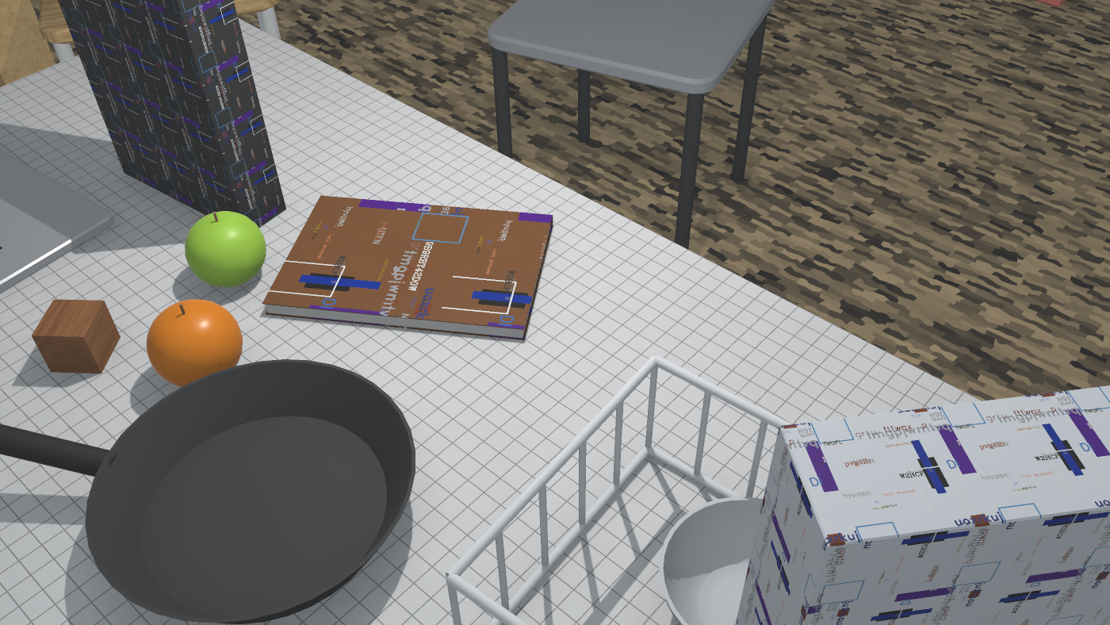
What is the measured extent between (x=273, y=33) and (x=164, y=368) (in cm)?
129.8

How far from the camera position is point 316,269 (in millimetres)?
949

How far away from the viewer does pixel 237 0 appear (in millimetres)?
1878

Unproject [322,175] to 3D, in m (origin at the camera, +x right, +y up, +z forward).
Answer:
(-0.257, 0.151, 1.086)

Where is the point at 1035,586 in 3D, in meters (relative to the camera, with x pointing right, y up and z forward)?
(0.209, -0.119, 0.426)

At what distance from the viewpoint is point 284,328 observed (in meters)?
0.911

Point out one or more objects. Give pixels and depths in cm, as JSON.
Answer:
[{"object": "pan", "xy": [242, 490], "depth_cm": 77.3}]

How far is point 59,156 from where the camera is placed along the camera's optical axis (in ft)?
3.676

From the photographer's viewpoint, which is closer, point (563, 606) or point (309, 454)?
point (563, 606)

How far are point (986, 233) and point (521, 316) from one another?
150.3 centimetres

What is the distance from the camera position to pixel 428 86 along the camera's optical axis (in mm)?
2522

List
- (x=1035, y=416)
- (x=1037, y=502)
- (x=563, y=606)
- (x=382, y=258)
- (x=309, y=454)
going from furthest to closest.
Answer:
(x=382, y=258) → (x=309, y=454) → (x=563, y=606) → (x=1035, y=416) → (x=1037, y=502)

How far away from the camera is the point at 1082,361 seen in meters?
1.791

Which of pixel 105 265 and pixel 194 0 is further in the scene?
pixel 105 265

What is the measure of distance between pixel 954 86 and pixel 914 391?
1900mm

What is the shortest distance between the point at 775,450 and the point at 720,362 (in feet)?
1.449

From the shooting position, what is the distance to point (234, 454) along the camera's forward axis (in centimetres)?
79.9

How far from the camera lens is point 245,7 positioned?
6.187 ft
